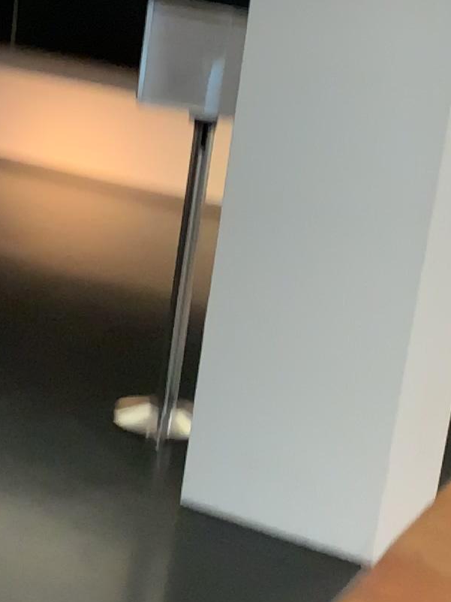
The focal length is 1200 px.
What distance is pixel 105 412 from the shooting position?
3858mm

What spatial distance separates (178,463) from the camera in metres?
3.52

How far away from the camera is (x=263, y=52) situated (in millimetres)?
3089

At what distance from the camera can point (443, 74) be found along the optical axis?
9.46 feet

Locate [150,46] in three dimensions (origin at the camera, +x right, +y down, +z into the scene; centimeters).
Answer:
(-24, -81, 383)

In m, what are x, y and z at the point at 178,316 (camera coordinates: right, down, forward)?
(-0.15, 0.05, 3.95)

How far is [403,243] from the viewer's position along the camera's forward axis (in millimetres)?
3006

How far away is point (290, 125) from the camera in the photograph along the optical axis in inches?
122

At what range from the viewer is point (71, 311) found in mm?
4828

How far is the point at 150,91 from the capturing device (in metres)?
3.88

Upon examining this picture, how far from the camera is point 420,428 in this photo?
10.8ft
